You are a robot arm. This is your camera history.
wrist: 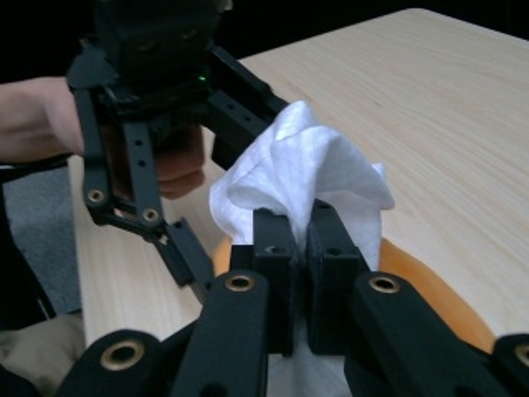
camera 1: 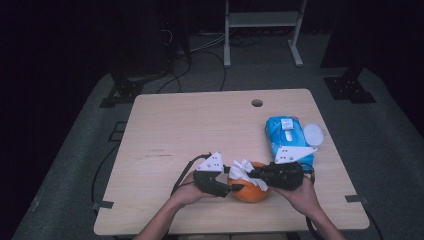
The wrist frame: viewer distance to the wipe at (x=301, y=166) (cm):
9.2
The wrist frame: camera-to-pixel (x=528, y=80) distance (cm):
41.8
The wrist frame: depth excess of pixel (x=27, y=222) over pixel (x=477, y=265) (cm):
109.9
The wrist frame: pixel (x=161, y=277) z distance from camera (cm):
27.2
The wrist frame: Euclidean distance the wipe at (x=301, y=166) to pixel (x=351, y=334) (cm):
4.1
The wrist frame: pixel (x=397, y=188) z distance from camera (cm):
31.5
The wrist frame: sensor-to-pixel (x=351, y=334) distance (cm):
7.5
